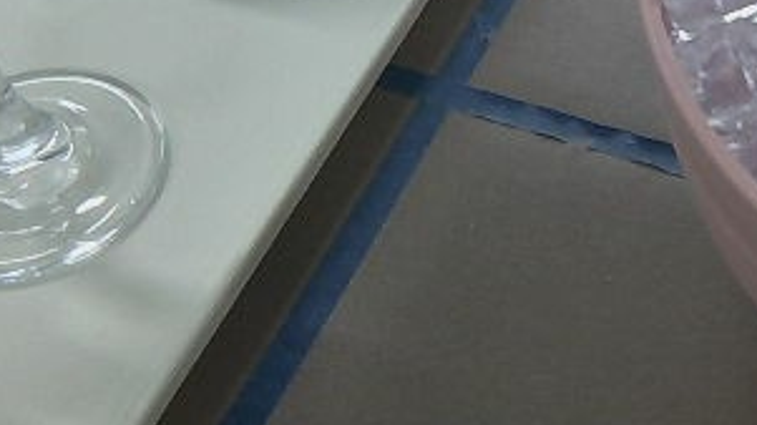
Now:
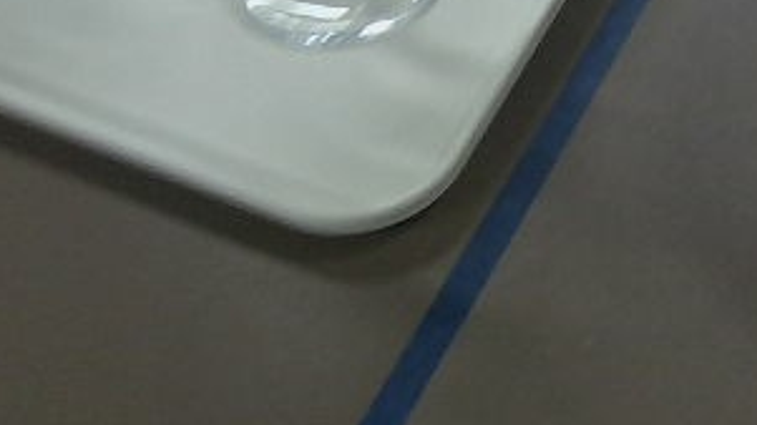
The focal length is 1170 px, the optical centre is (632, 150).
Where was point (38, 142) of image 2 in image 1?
out of view
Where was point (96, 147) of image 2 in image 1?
out of view
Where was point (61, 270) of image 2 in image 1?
out of view
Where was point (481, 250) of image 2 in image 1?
out of view
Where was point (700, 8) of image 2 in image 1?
[453, 209]
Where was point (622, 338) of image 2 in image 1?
out of view
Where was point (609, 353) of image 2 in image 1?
out of view
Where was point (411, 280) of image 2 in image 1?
out of view
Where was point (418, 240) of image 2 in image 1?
out of view
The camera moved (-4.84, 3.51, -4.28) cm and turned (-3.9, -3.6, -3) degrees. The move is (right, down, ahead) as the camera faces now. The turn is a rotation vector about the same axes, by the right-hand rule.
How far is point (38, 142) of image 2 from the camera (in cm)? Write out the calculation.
In image 1: out of view, so can't triangulate
Depth ~ 32.7 cm
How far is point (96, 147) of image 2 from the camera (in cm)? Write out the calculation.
In image 1: out of view, so can't triangulate
Depth ~ 32.5 cm
